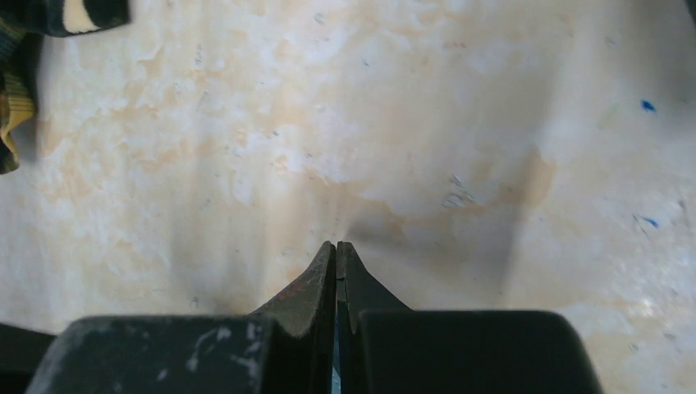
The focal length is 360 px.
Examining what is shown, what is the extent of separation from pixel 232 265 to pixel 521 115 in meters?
0.160

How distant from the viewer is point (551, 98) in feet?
0.375

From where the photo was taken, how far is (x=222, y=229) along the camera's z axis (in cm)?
19.8

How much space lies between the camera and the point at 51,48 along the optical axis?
26.8 centimetres

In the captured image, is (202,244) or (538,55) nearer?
(538,55)

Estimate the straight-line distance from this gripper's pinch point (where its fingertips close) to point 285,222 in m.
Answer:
0.039

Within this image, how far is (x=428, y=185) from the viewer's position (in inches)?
5.41

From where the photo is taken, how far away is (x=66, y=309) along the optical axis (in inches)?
12.25

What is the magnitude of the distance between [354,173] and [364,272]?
0.184 ft

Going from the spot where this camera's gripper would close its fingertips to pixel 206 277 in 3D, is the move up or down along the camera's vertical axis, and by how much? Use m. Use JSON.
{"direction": "down", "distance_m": 0.026}

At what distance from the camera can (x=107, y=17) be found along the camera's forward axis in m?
0.212

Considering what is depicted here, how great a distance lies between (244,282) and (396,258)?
92 millimetres

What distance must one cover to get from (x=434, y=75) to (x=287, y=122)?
7.1 centimetres

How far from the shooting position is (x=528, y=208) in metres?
0.121

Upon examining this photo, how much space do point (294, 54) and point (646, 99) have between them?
0.431 feet

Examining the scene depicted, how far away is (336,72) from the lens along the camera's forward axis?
15.1 centimetres

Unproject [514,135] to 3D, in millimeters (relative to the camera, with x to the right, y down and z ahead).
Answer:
(57, -22, 121)

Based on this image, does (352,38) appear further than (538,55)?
Yes

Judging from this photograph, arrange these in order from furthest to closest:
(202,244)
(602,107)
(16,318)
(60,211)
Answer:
(16,318)
(60,211)
(202,244)
(602,107)

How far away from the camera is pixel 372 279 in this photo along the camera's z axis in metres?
0.101

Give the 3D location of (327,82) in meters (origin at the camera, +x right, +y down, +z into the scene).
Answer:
(-0.009, -0.051, 0.154)

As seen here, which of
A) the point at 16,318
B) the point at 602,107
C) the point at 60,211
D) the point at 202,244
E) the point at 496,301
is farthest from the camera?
the point at 16,318

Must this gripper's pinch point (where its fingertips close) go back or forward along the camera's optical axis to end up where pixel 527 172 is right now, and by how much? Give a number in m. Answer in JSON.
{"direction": "back", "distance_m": 0.029}

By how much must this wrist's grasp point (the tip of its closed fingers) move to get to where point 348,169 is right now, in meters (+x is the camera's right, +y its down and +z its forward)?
(0.004, -0.033, 0.005)

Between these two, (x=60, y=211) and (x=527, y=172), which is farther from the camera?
(x=60, y=211)

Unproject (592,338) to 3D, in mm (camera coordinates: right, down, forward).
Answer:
(81, 46, 116)

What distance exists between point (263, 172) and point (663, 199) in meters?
0.155
